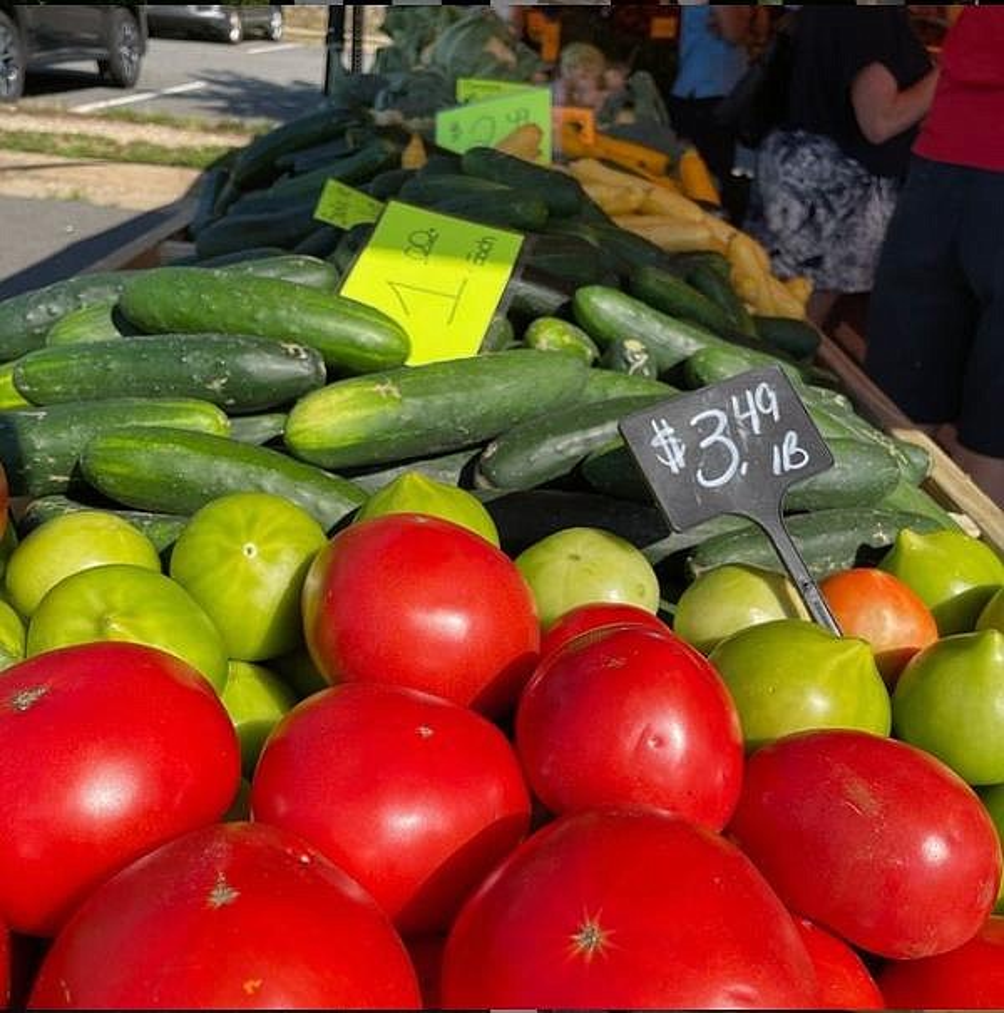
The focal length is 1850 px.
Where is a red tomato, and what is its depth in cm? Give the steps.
Location: (228, 931)
Edge pixels: (57, 938), (392, 928)
Span in the image = sqrt((392 - 57)^2 + (938 - 928)^2) = 335 px
True span: about 9.8 cm
Distance from the camera = focal length * true span / span in the image = 1850 * 9.8 / 335 = 54.1 cm
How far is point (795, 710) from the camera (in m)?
0.696
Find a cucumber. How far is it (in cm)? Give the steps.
Location: (174, 372)
Edge pixels: (14, 372), (322, 369)
Span in the image = sqrt((322 - 14)^2 + (372 - 369)^2) = 308 px
True span: about 15.7 cm
Distance from the camera = focal length * true span / span in the image = 1850 * 15.7 / 308 = 94.3 cm
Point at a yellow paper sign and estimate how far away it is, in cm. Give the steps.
Location: (434, 278)
Edge pixels: (363, 250), (497, 303)
Span in the image = sqrt((497 - 363)^2 + (303 - 250)^2) = 144 px
True span: about 8.1 cm
Distance from the camera = focal length * true span / span in the image = 1850 * 8.1 / 144 = 104.1 cm
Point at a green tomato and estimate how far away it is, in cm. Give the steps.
Location: (128, 617)
Edge pixels: (42, 601), (221, 638)
Span in the image = sqrt((221 - 42)^2 + (638 - 601)^2) = 183 px
True span: about 7.2 cm
Distance from the camera = focal length * true span / span in the image = 1850 * 7.2 / 183 = 72.8 cm
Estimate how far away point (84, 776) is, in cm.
60.5
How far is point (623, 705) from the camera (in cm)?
63.2
